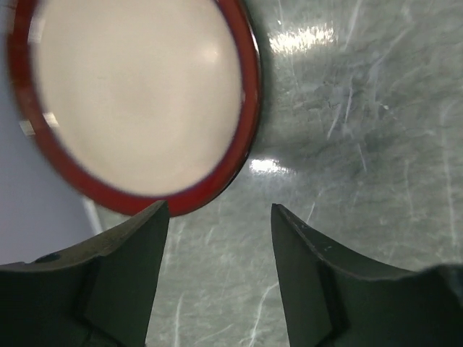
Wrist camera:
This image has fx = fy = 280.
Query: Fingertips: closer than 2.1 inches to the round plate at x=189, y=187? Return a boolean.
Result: False
